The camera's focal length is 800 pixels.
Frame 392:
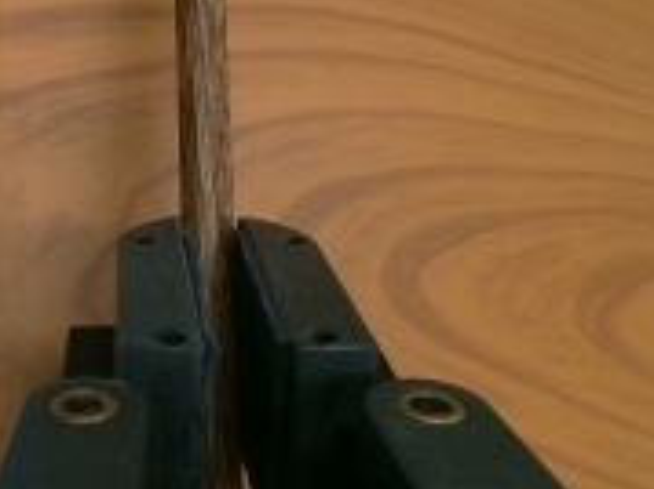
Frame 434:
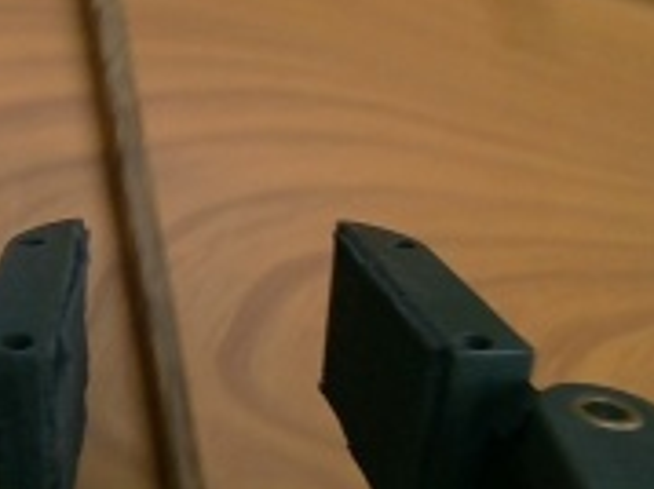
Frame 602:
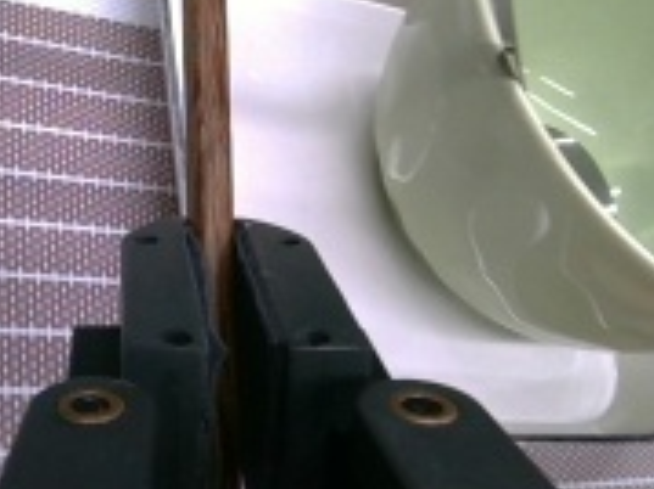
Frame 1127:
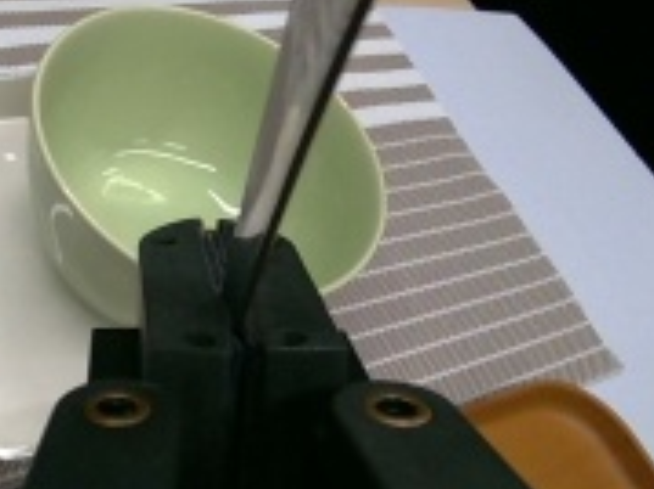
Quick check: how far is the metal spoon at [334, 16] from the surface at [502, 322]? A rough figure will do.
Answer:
~0.32 m
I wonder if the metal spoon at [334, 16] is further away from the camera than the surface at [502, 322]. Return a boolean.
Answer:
false
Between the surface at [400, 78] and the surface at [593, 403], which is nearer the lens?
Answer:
The surface at [593, 403] sits closer.
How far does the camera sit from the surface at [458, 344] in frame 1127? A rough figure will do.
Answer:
0.35 m or so.
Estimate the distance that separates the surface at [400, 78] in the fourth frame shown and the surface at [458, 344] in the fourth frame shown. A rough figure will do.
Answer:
It comes to 0.16 m.
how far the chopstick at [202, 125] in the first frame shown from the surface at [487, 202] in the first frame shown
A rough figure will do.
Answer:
Looks like 0.08 m.
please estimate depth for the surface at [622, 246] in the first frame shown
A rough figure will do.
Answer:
0.18 m from the camera.
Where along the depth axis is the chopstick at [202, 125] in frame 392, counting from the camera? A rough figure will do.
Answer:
0.11 m from the camera.
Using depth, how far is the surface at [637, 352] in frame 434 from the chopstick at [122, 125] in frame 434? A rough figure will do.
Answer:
Just about 0.13 m.
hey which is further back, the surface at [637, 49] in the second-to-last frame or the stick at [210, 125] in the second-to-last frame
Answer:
That's the surface at [637, 49] in the second-to-last frame.
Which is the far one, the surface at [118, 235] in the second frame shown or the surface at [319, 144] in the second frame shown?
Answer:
Farther: the surface at [319, 144] in the second frame shown
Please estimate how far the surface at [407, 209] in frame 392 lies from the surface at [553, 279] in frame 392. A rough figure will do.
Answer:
Just about 0.04 m.
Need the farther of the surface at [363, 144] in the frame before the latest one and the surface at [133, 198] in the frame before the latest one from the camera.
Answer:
The farther one is the surface at [363, 144] in the frame before the latest one.
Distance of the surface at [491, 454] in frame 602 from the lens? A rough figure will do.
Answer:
I'd estimate 0.07 m.
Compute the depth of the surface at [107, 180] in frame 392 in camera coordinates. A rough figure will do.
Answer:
The depth is 0.12 m.
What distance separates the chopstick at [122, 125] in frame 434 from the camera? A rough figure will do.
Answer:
About 0.14 m from the camera.
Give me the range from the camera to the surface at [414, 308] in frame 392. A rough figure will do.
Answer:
0.15 m.
